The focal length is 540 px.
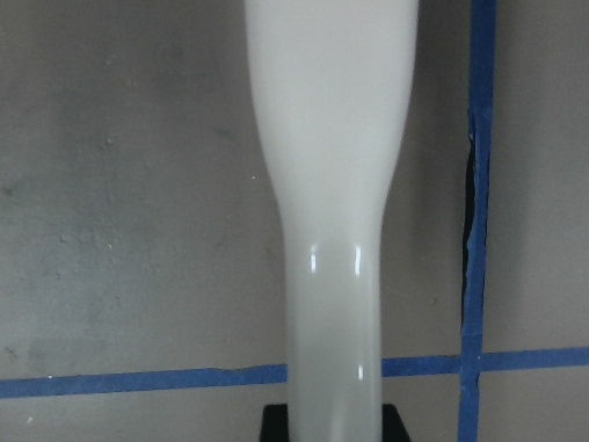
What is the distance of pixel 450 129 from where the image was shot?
0.223m

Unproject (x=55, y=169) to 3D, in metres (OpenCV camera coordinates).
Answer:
(-0.103, -0.022, 0.230)

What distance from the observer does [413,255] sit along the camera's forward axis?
238 mm

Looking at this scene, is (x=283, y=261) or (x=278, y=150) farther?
(x=283, y=261)

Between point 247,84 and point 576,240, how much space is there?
16.0cm

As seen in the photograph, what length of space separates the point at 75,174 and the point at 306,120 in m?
0.146

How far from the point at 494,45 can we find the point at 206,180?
0.130m

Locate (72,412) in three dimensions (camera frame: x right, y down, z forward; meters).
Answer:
(-0.109, 0.094, 0.259)

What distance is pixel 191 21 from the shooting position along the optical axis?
0.711ft

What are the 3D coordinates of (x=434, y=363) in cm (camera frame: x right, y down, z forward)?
(6.6, 6.8, 25.3)

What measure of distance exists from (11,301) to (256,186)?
126 millimetres

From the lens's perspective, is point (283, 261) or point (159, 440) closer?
point (283, 261)

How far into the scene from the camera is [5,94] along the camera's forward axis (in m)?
0.223

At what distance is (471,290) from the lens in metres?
0.243

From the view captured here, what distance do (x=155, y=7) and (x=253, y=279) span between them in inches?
4.72

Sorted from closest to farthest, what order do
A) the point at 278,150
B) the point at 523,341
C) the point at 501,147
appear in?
the point at 278,150 < the point at 501,147 < the point at 523,341

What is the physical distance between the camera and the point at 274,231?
237 mm

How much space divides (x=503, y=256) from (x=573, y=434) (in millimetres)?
104

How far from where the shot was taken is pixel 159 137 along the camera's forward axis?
22.7 centimetres

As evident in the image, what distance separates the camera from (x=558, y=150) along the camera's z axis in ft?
0.748

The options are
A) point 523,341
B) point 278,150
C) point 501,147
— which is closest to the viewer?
point 278,150

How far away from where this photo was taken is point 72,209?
0.235 meters

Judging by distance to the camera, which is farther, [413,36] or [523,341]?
[523,341]
